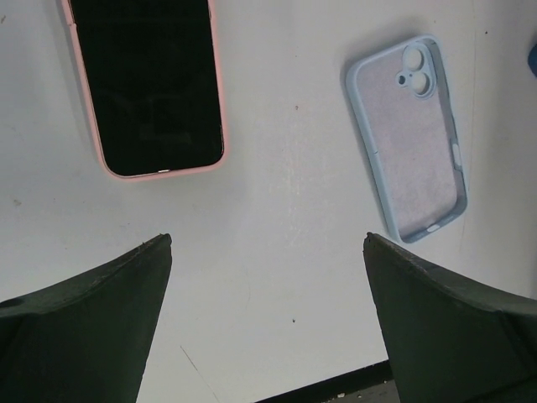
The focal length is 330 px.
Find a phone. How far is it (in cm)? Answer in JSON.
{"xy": [146, 54], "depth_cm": 17.9}
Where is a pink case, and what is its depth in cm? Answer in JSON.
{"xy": [219, 73], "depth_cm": 19.3}
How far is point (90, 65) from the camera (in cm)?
17.2
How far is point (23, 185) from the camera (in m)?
0.186
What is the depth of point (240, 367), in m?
0.261
